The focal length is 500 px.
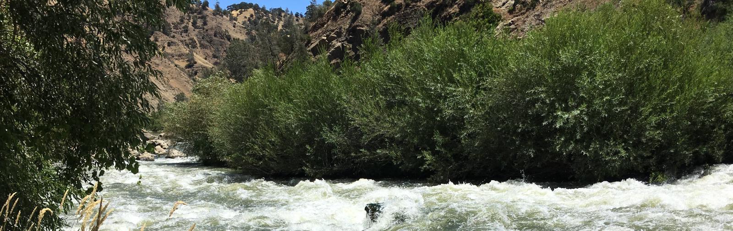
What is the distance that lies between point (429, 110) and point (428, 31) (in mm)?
4266

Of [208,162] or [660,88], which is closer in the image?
[660,88]

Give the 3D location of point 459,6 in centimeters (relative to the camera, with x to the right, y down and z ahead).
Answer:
(990, -1164, 5284)

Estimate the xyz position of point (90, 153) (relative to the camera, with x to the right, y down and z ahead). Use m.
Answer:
(-3.44, 0.48, 6.19)

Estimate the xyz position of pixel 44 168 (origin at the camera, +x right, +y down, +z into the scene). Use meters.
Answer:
(-4.65, 0.76, 7.14)

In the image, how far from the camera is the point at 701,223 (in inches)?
356

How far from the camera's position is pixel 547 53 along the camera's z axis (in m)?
15.2

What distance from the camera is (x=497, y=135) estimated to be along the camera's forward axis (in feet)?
50.9

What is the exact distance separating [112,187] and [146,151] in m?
16.3

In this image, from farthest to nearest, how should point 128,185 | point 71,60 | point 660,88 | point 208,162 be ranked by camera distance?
point 208,162 → point 128,185 → point 660,88 → point 71,60

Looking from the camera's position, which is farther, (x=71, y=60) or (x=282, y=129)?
(x=282, y=129)

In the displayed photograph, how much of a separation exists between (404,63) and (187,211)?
369 inches

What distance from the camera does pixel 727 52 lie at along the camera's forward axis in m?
17.6

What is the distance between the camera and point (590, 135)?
1414 centimetres

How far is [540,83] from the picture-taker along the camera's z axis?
1452cm

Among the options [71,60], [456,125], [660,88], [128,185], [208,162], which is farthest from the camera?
[208,162]

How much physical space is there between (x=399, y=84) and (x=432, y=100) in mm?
2198

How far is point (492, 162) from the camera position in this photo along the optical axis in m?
17.0

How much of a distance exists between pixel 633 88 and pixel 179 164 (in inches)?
1176

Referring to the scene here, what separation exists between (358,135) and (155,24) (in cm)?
1440

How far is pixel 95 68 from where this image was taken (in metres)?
5.81

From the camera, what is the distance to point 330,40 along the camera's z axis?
62.5 metres
